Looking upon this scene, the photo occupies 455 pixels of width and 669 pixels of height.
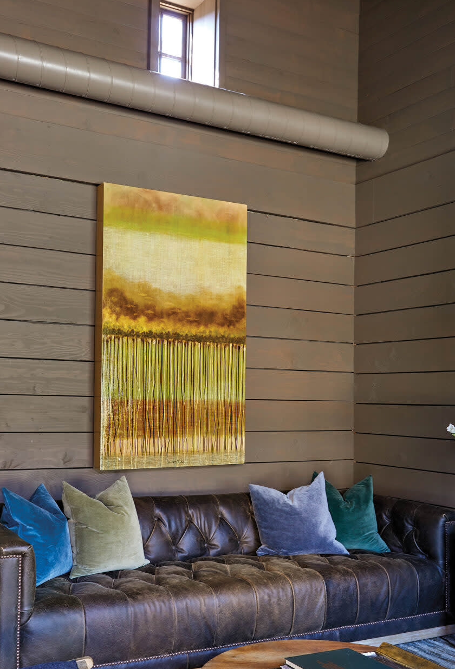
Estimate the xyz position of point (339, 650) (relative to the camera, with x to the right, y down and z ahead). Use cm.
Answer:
(39, 111, 258)

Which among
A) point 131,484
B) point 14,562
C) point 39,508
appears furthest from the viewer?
point 131,484

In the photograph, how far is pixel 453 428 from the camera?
4047 mm

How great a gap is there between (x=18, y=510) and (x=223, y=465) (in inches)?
60.3

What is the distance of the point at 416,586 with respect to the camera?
389 cm

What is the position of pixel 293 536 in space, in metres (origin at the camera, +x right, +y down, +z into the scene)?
(0.36, 1.11, 4.05)

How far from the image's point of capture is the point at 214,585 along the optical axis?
3.34 m

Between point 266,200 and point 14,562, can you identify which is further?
point 266,200

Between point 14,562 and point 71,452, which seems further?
point 71,452

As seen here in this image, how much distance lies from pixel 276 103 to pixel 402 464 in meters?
2.41

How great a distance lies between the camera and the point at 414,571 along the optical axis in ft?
12.8

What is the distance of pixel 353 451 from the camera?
509 cm

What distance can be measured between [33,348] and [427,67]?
3010mm

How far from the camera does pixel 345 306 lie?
16.9ft

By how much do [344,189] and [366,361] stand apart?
1193 mm

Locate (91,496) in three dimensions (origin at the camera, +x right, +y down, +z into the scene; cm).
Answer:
(-74, 89, 396)

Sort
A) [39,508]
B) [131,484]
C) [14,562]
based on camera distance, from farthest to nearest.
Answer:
[131,484] → [39,508] → [14,562]

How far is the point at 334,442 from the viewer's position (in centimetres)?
500

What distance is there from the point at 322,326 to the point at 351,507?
4.18 feet

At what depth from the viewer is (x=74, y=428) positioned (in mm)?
3967

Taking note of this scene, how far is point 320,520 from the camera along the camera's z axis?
13.5 feet

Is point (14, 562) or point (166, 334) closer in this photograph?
point (14, 562)

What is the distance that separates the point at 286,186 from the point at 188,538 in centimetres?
234
